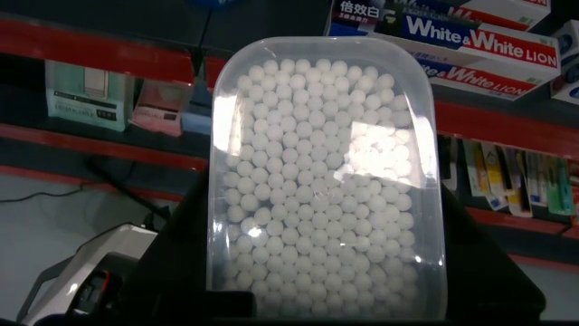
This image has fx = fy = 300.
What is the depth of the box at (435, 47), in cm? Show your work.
True size ≈ 22.4 cm
Opposite edges: (330, 24), (557, 75)
Size in pixels = sqrt((557 - 330)^2 + (75 - 24)^2) = 233 px
Depth = focal length * true size / size in pixels = 300 * 22.4 / 233 = 28.8 cm
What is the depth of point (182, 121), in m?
0.700
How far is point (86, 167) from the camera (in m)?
0.988
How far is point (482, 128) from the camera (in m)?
0.334
